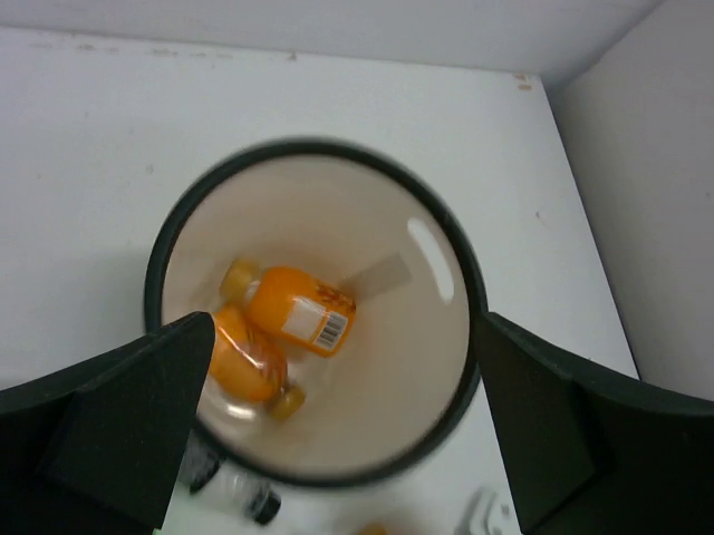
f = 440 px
Relative to my fingertips, how far to the side is the bin near (385, 385)? Report lengths in millimeters. Roughly is fine.
right by 24
how far do the fingers have to go forward to get to the bin near (385, 385)
Report lengths in millimeters. Roughly is fine. Number only.
52
